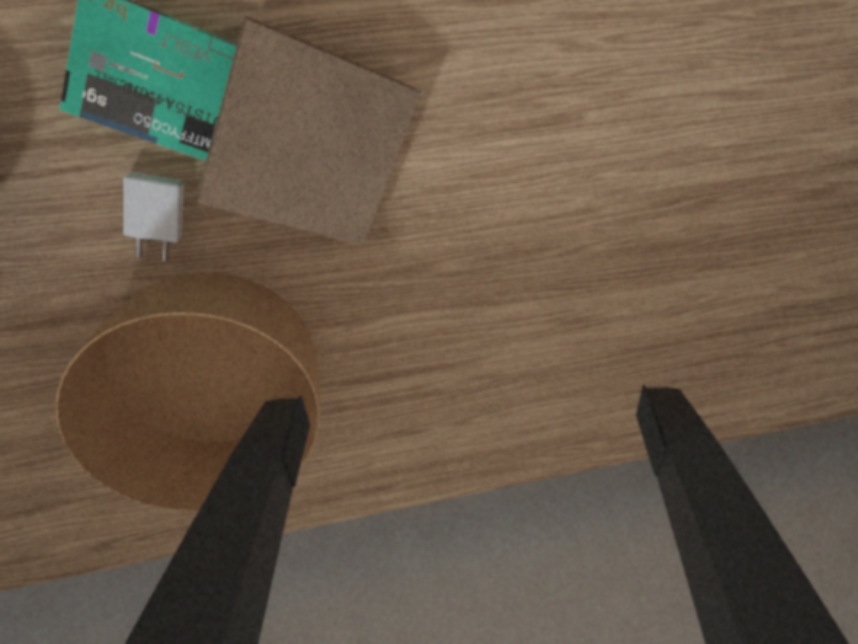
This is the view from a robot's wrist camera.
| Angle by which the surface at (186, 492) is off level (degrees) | 89° |
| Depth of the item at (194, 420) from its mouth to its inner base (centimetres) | 8.0 cm |
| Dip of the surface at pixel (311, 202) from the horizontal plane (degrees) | 11° |
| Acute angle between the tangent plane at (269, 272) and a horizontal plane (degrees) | 0° |
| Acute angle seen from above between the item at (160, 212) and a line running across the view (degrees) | 78° |
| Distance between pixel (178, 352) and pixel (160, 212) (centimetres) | 12.9 cm |
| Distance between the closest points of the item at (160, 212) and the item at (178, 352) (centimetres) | 1.5 cm |
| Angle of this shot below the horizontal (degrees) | 61° |
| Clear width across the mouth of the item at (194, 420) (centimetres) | 18.3 cm |
